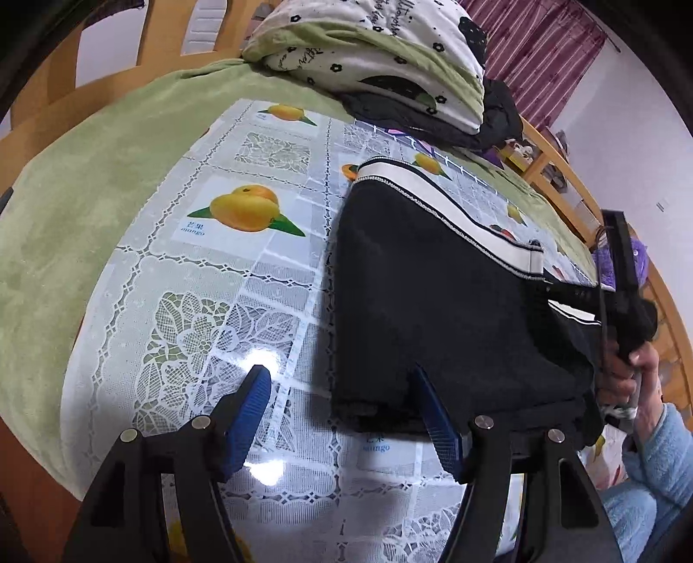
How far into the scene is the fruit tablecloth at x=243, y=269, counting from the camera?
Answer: Approx. 15.4 cm
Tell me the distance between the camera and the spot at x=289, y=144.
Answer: Approx. 26.8 cm
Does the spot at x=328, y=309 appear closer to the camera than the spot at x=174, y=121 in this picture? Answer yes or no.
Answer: Yes
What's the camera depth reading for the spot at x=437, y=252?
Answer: Approx. 21.0 cm
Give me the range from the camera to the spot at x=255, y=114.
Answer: Approx. 28.6 cm
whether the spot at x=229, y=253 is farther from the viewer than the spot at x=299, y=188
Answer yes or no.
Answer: No
